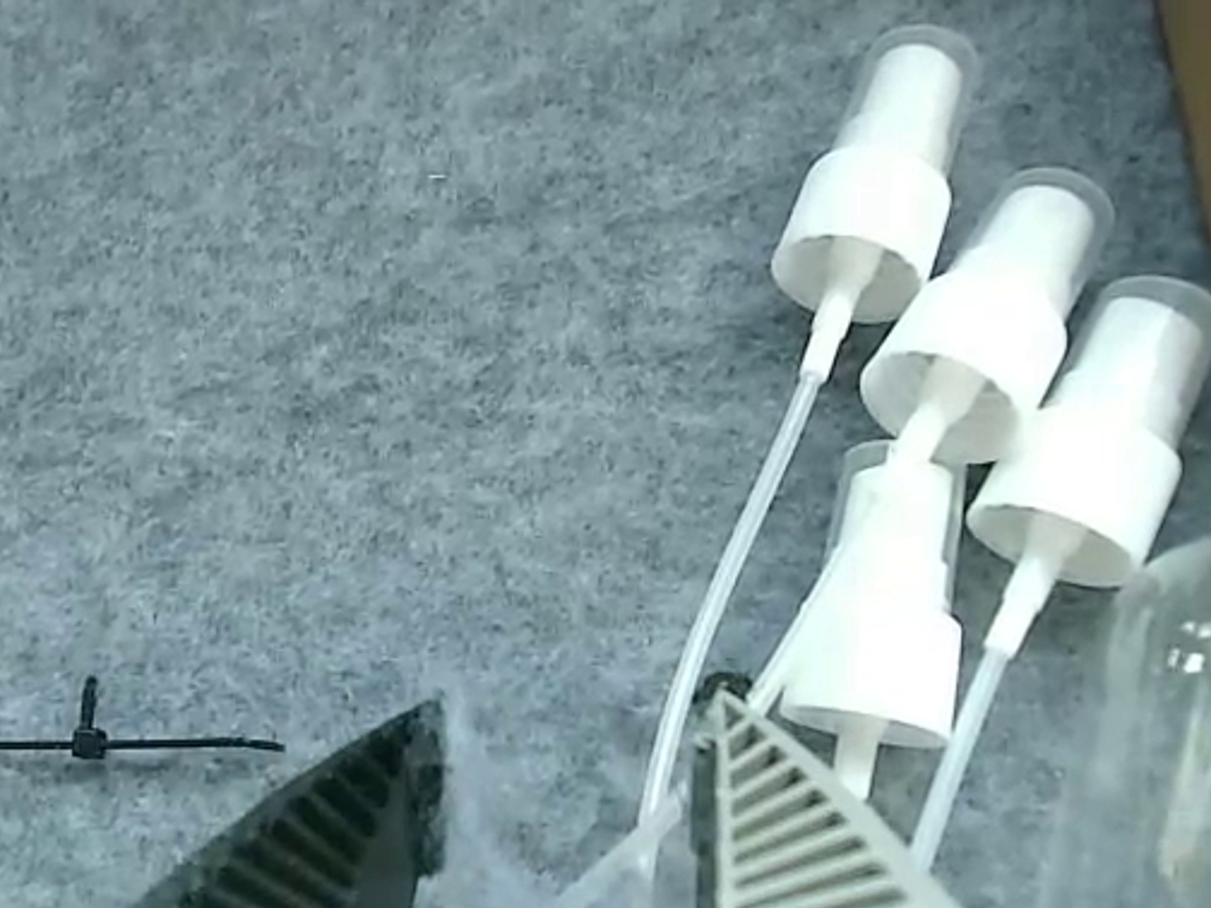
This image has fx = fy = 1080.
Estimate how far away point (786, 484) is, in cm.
17.3
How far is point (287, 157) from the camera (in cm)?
20.3
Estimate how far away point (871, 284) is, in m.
0.16
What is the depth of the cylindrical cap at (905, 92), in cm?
17.0
